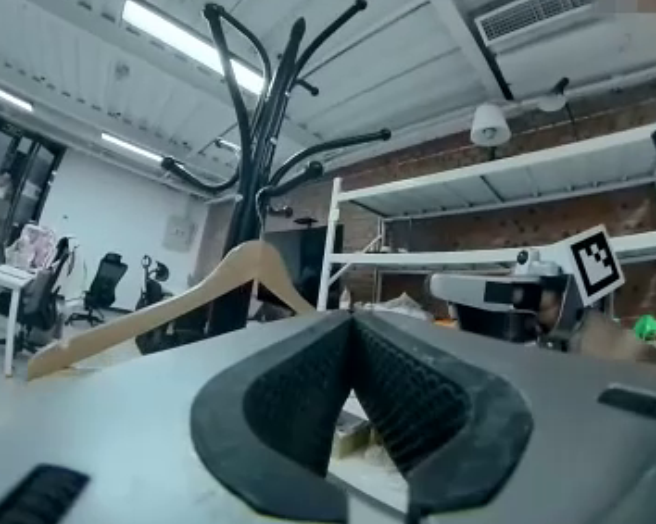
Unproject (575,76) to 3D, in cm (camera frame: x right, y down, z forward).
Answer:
(156.7, -104.1, 110.7)

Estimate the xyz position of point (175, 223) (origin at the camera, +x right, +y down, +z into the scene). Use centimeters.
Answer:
(-287.1, -61.0, 493.7)

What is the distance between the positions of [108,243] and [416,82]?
5.242m

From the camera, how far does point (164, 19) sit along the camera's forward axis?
1073 millimetres

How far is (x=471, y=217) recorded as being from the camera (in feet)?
5.883

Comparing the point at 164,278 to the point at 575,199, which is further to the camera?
the point at 164,278

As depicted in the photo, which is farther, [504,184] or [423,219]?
[423,219]

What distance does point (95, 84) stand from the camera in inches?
90.32

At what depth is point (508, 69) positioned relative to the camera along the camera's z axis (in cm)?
121.1

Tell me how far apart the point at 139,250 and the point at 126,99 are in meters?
2.811

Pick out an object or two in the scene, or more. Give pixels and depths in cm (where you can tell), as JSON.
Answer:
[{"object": "hanger", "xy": [164, 310]}, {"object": "coat rack", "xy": [258, 124], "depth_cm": 38.1}]

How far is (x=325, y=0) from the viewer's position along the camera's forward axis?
121.5cm

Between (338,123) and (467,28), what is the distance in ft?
5.572

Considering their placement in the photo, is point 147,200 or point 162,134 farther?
point 147,200

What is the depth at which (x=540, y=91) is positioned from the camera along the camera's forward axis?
1.315 meters

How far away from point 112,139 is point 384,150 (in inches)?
135.59

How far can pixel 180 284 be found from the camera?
5.109m

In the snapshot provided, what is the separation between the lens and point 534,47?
0.999 m
